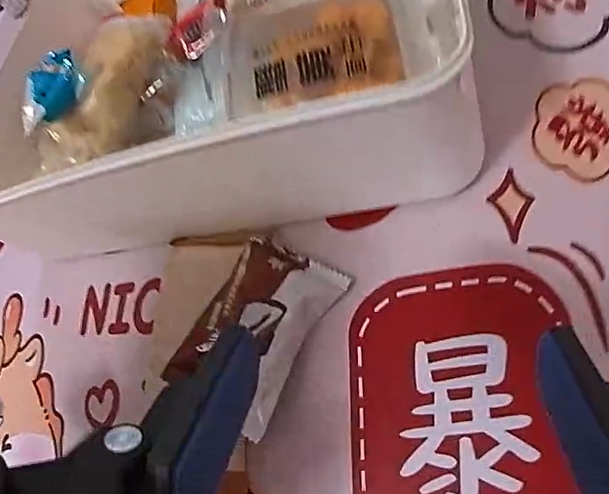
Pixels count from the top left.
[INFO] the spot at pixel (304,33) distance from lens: 22.5 cm.
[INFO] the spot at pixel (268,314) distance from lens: 21.9 cm.
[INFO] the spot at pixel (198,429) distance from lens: 8.2 cm.
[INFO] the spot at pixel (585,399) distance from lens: 7.8 cm.
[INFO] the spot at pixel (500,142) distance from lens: 22.6 cm.
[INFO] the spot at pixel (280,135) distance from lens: 17.9 cm.
